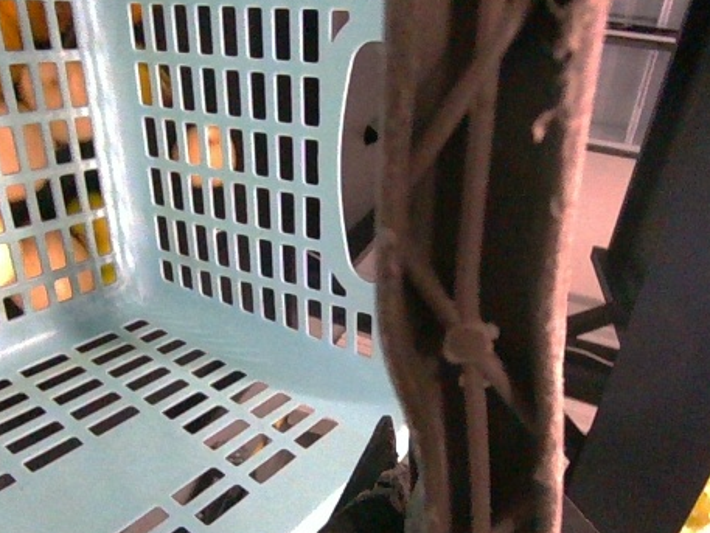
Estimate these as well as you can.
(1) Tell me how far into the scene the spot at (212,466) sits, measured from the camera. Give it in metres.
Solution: About 0.266 metres.
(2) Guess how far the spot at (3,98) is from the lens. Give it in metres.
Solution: About 0.295 metres.
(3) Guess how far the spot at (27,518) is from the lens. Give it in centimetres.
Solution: About 23.7 centimetres.
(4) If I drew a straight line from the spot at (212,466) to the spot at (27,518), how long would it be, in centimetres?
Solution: About 7.2 centimetres.
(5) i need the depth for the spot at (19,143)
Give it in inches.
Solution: About 12.0 inches.
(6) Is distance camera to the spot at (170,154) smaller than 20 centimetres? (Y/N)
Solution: N.
